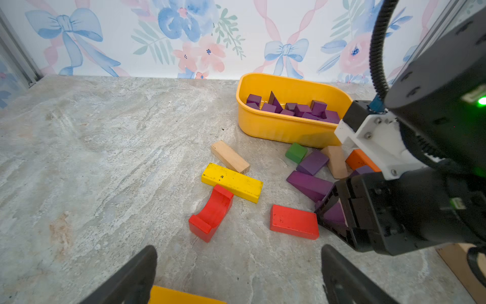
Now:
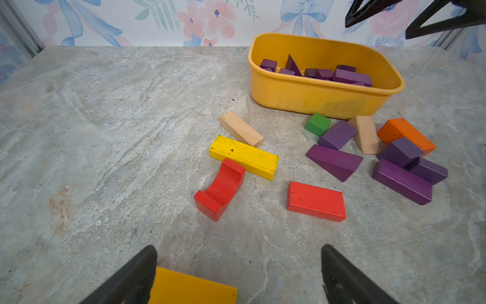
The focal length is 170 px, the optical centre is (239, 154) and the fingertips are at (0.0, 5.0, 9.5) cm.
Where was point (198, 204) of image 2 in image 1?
[191, 227]
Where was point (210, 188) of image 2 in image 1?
[203, 211]
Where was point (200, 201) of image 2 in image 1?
[193, 224]
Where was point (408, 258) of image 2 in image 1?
[371, 270]
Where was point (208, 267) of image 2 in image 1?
[200, 285]
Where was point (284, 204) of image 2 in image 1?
[267, 224]
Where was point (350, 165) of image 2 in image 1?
[323, 189]
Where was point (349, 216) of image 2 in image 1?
[323, 234]
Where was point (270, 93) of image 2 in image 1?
[255, 126]
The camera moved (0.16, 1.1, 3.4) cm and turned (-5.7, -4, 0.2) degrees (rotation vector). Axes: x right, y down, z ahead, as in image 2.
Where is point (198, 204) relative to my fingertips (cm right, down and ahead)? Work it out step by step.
Same point in image 1: (191, 227)
Lens distortion: small
With the camera's turn undone = (191, 227) rotated by (5.7, 4, -0.2) degrees = (205, 207)
Shift in x = 205 − 198 = 7 px, too small to triangulate
Estimated depth ≈ 17.8 cm
Right of the camera ≈ -4.3 cm
Down from the camera ≈ 4.9 cm
Offset = (right, down, depth) − fingertips = (-4.3, 4.9, 17.8) − (0.0, 5.0, 9.5) = (-4.3, -0.1, 8.3) cm
Between the fingers? no
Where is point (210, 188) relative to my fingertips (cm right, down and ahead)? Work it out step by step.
Same point in image 1: (203, 211)
Lens distortion: small
With the camera's turn undone = (203, 211) rotated by (5.7, 4, -0.2) degrees = (216, 192)
Shift in x = 216 − 210 = 6 px, too small to triangulate
Estimated depth ≈ 19.4 cm
Right of the camera ≈ -3.3 cm
Down from the camera ≈ 3.6 cm
Offset = (right, down, depth) − fingertips = (-3.3, 3.6, 19.4) − (0.0, 5.0, 9.5) = (-3.3, -1.4, 9.9) cm
Between the fingers? no
